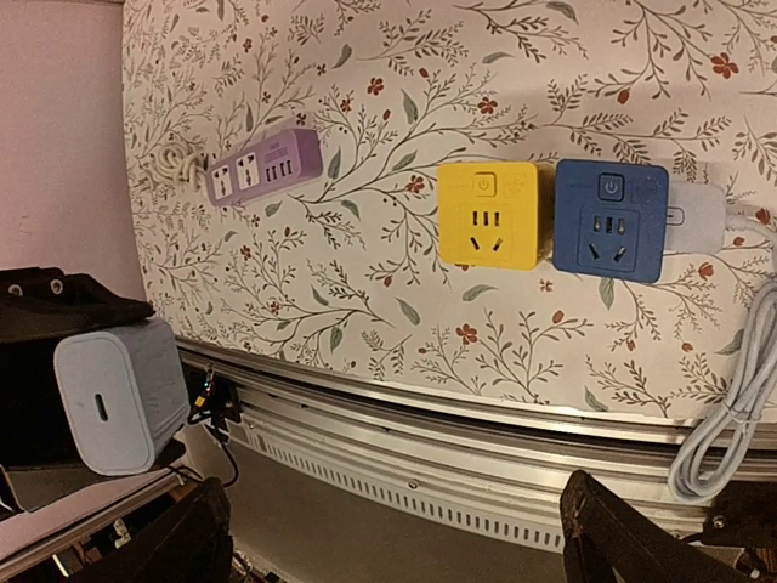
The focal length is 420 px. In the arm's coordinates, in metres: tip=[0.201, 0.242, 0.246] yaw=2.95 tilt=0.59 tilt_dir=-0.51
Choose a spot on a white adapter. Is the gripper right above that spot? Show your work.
White adapter: at (697, 205)
Going straight down, the gripper lands at: (566, 286)
Offset right in the picture ≈ 0.088 m
Offset up in the picture ≈ 0.069 m
Picture right, in the arm's axes = (cos(yaw), sin(yaw)) = (cos(2.95), sin(2.95)) = (-0.982, 0.190)
Picture up, in the arm's axes = (-sin(yaw), cos(yaw)) = (-0.190, -0.982)
Move = offset right × picture right + offset up × picture up = 0.088 × (-0.982, 0.190) + 0.069 × (-0.190, -0.982) = (-0.100, -0.051) m
Target = tip + move = (0.201, 0.242) + (-0.100, -0.051) = (0.101, 0.191) m
Length of the move = √((-0.100)² + (-0.051)²) = 0.112 m
Lined up (within 0.02 m)? 0.112 ≥ 0.02, so no
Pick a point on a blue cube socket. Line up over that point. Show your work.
Blue cube socket: at (611, 203)
Going straight down, the gripper lands at: (566, 286)
Offset right in the picture ≈ 0.034 m
Offset up in the picture ≈ 0.068 m
Picture right, in the arm's axes = (cos(yaw), sin(yaw)) = (cos(2.95), sin(2.95)) = (-0.982, 0.190)
Picture up, in the arm's axes = (-sin(yaw), cos(yaw)) = (-0.190, -0.982)
Move = offset right × picture right + offset up × picture up = 0.034 × (-0.982, 0.190) + 0.068 × (-0.190, -0.982) = (-0.046, -0.060) m
Target = tip + move = (0.201, 0.242) + (-0.046, -0.060) = (0.155, 0.182) m
Length of the move = √((-0.046)² + (-0.060)²) = 0.076 m
Already lined up (within 0.02 m)? 0.076 ≥ 0.02, so no
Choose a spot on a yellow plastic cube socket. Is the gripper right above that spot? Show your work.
Yellow plastic cube socket: at (494, 203)
Going straight down, the gripper lands at: (566, 286)
Offset right in the picture ≈ -0.030 m
Offset up in the picture ≈ 0.064 m
Picture right, in the arm's axes = (cos(yaw), sin(yaw)) = (cos(2.95), sin(2.95)) = (-0.982, 0.190)
Picture up, in the arm's axes = (-sin(yaw), cos(yaw)) = (-0.190, -0.982)
Move = offset right × picture right + offset up × picture up = -0.030 × (-0.982, 0.190) + 0.064 × (-0.190, -0.982) = (0.017, -0.069) m
Target = tip + move = (0.201, 0.242) + (0.017, -0.069) = (0.218, 0.173) m
Length of the move = √(0.017² + (-0.069)²) = 0.071 m
Lined up (within 0.02 m)? 0.071 ≥ 0.02, so no
